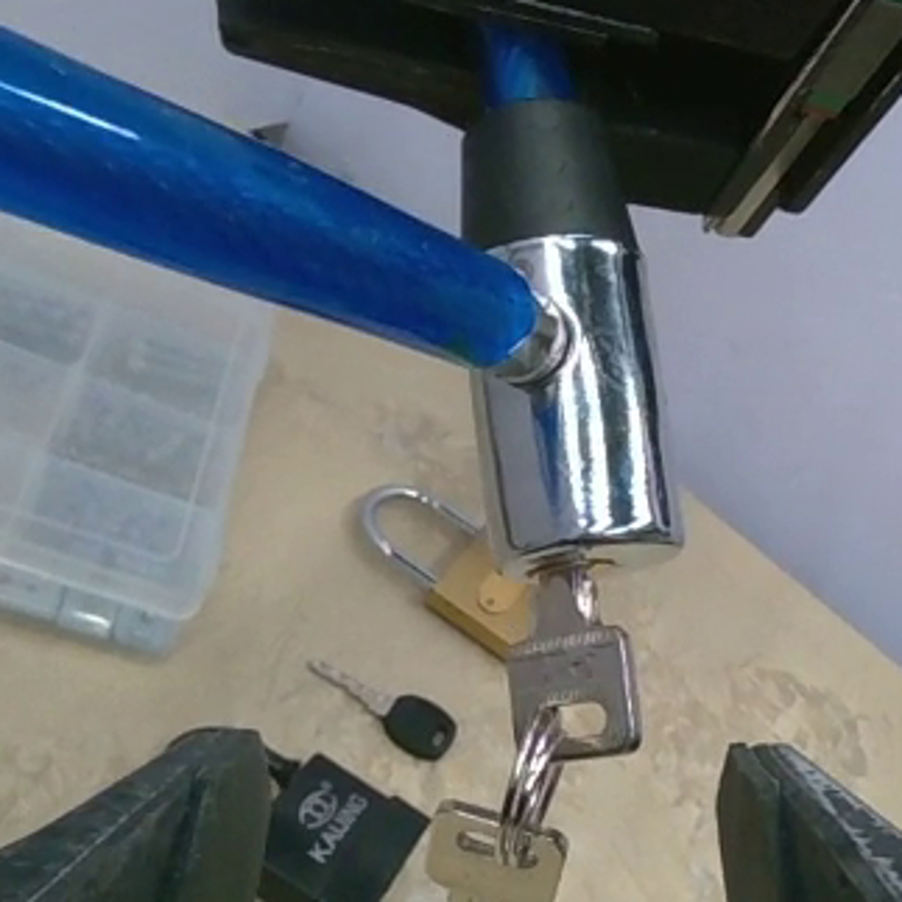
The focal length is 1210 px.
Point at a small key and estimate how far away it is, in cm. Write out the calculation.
Pixel: (417, 721)
Endpoints: (316, 659), (448, 747)
Size in pixels = √((448 − 316)² + (747 − 659)²) = 159 px
True size ≈ 6.3 cm
Depth = focal length × true size ÷ size in pixels = 1210 × 6.3 ÷ 159 = 47.9 cm
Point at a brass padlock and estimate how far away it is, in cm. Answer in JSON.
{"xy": [473, 596], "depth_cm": 53.0}
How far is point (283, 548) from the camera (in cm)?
51.3
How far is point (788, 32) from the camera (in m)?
0.163
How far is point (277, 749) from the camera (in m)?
0.439
